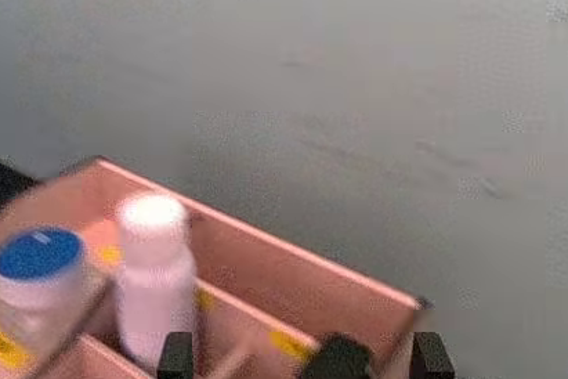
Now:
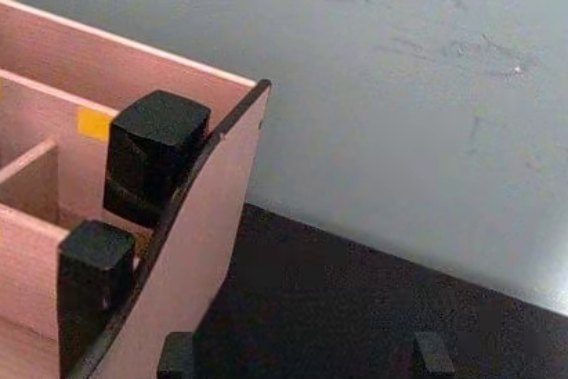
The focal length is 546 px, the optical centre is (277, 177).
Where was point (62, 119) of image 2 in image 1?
[259, 333]
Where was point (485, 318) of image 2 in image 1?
out of view
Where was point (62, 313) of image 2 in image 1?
out of view
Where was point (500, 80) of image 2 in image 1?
out of view
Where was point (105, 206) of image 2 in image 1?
out of view
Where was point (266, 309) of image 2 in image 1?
out of view
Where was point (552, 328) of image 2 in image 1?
out of view
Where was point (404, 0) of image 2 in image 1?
[564, 203]
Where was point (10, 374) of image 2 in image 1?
out of view
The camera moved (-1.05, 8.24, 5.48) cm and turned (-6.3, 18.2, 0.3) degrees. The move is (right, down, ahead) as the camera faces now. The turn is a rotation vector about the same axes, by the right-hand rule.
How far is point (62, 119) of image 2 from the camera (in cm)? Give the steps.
Match in image 1: (259, 333)
Lens distortion: small
Without the rotation = (259, 333) rotated by (6.3, -18.2, -0.3) degrees = (81, 278)
Disparity in y = 278 - 119 = 159 px
Pixels from centre = 278 - 177 = 101 px
Depth = (focal length · move down - pixels from centre · move ahead) / disparity = (546 · 8.24 - 101 · 5.48) / 159 = (4499.04 - 553.48) / 159 = 3945.56 / 159 = 24.8 cm
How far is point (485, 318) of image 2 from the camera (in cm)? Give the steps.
Match in image 1: out of view, so can't triangulate
Depth ≈ 36.7 cm
